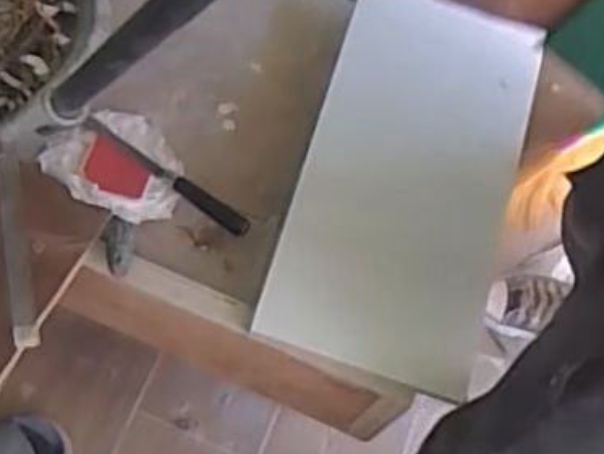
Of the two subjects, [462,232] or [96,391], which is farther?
[96,391]

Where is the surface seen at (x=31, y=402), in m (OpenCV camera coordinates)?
(-0.423, 0.276, 1.408)

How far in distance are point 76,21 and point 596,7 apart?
613mm

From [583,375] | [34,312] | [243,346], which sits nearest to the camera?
[583,375]

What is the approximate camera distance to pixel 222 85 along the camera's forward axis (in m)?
1.28

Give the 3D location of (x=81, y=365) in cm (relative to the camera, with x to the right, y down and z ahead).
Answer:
(-35.3, 22.3, 145.2)

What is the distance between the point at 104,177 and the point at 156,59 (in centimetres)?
24.4

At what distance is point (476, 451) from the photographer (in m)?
0.96

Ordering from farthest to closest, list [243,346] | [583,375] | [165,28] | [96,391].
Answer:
[96,391], [243,346], [583,375], [165,28]

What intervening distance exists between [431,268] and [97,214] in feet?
1.37

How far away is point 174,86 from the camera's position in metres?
1.28

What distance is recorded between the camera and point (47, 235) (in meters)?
1.06

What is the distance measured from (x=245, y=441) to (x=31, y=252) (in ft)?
1.68

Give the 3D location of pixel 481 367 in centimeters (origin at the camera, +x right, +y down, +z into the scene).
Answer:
(28.0, 22.3, 153.4)

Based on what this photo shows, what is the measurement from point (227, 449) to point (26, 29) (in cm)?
76.6

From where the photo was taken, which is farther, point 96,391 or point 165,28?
point 96,391

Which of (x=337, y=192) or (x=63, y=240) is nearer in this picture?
(x=63, y=240)

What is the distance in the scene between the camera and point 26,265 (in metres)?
1.04

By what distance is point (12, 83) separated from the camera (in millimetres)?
853

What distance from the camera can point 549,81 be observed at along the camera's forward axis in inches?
68.80

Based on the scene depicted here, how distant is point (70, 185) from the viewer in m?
1.09

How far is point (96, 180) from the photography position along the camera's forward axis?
1.12m

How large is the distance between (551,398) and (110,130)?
64.0cm
